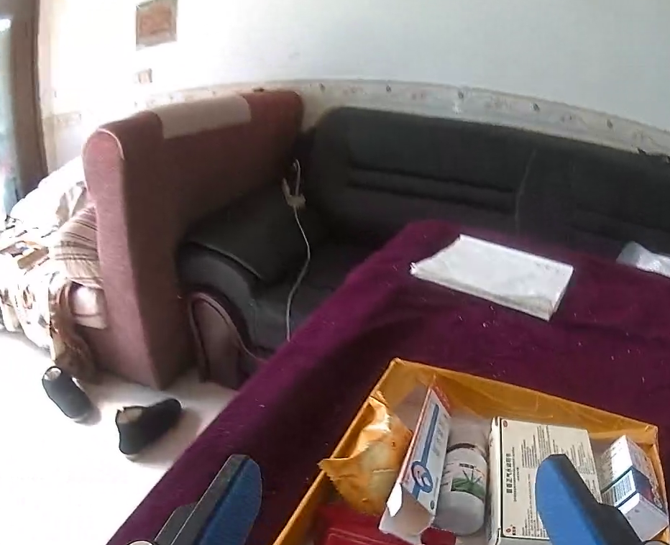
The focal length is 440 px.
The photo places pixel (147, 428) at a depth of 1.201 m.
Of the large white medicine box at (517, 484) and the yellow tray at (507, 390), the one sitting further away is the yellow tray.
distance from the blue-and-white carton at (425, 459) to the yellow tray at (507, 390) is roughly 0.108 m
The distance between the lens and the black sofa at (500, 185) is 1.406 m.
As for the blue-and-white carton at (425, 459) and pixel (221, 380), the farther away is pixel (221, 380).
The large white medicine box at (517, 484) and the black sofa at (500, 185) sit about 1.334 m from each other.
